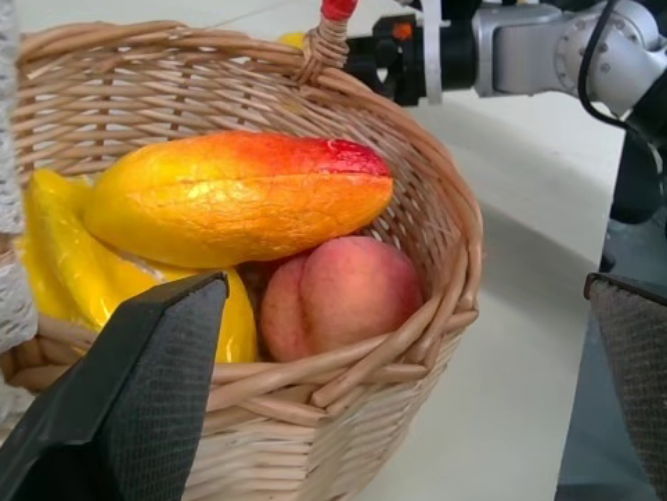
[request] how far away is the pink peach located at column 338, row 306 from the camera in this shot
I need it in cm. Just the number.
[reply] 20.5
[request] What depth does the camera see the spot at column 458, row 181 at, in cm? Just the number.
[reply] 21.8
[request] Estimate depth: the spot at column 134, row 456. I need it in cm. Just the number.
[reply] 6.6
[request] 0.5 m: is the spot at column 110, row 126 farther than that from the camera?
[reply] No
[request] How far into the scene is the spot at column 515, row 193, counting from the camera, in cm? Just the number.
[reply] 41.0
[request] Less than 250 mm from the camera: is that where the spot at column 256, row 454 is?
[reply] Yes
